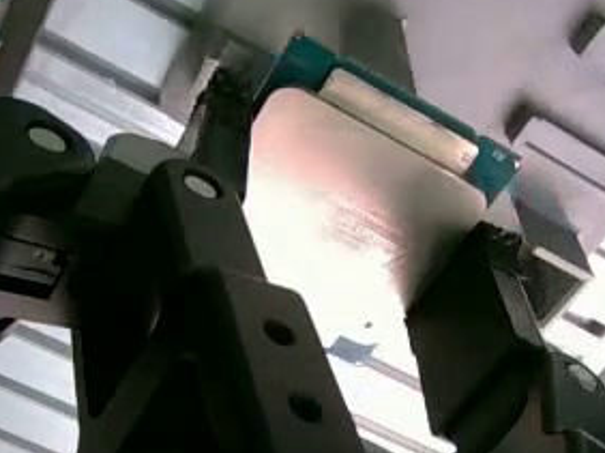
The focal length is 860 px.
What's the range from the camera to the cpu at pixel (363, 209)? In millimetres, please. 146 millimetres
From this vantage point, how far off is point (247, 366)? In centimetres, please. 7.8 centimetres
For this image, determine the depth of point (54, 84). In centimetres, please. 39.2 centimetres
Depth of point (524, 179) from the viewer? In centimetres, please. 40.3 centimetres
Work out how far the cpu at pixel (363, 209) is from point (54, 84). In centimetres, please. 28.2 centimetres
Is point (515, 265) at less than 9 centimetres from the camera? no
